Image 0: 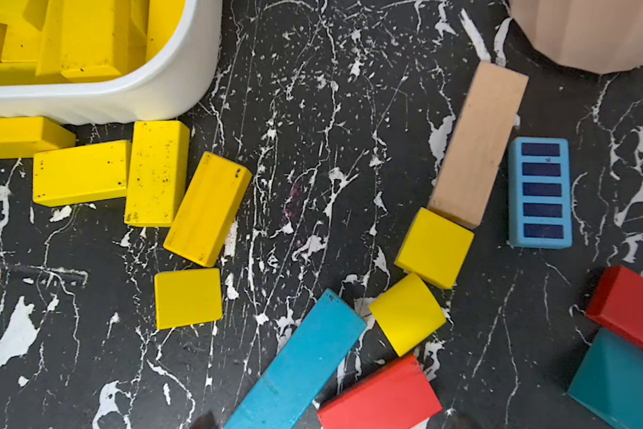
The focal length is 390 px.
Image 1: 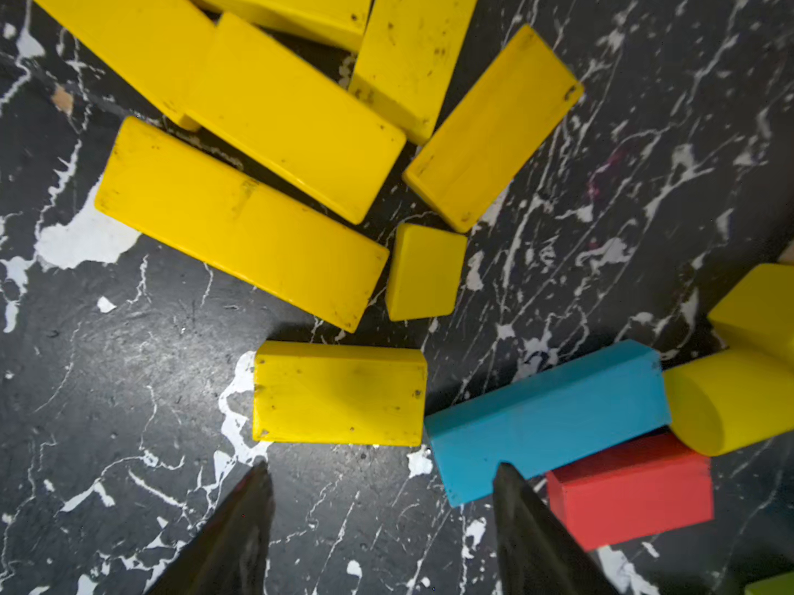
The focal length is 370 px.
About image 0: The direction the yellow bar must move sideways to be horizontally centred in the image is right.
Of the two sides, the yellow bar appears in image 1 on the left.
